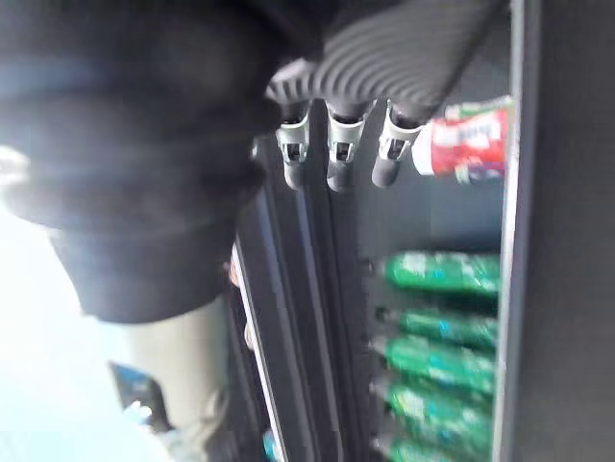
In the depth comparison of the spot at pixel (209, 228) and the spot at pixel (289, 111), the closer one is the spot at pixel (209, 228).
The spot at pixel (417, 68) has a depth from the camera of 0.073 m.
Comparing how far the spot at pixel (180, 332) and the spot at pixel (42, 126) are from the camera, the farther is the spot at pixel (180, 332).
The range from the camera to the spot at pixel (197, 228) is 0.062 m.
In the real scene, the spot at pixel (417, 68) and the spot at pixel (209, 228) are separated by 0.064 m, point to point.
